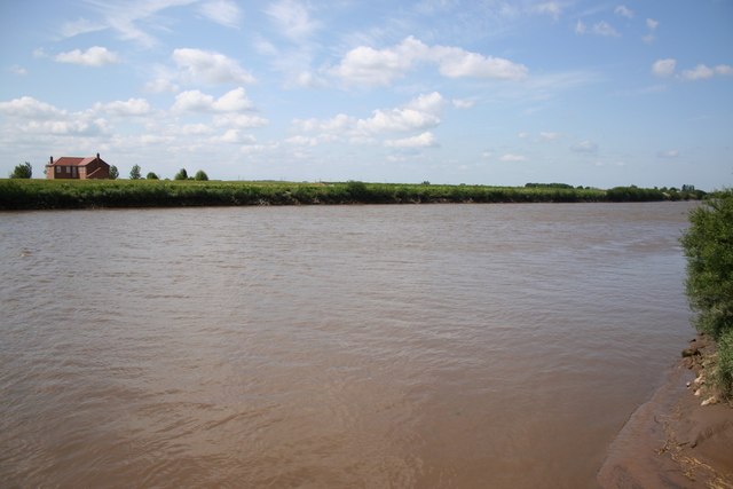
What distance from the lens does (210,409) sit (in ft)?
19.5

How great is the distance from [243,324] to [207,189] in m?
45.6

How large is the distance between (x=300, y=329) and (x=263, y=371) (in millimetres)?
2093

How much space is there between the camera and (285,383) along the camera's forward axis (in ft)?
22.0

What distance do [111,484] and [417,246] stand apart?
1807 centimetres

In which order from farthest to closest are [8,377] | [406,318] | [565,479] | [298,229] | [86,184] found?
1. [86,184]
2. [298,229]
3. [406,318]
4. [8,377]
5. [565,479]

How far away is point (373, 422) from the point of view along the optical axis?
5707 mm

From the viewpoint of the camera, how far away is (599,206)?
76.7 m

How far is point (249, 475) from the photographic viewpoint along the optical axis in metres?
4.64

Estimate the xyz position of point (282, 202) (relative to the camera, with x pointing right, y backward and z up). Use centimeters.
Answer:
(-973, -5697, 490)

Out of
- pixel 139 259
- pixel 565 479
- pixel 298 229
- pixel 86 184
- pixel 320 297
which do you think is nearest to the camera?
pixel 565 479

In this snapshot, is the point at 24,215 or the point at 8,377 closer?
the point at 8,377

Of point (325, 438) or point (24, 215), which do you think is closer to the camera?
point (325, 438)

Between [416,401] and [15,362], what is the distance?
592 centimetres

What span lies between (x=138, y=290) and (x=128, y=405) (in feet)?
22.9

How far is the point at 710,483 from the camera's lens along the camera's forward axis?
424cm

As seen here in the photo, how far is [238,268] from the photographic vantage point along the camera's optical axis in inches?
622

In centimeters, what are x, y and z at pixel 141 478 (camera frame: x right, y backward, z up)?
(-210, -461, -218)

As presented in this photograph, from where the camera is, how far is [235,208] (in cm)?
4928

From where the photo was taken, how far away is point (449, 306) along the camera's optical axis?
35.5 feet

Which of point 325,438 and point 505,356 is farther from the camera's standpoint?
point 505,356

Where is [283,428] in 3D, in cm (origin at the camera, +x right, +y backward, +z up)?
(-93, -549, -206)

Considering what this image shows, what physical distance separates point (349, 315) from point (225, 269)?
6.90 meters
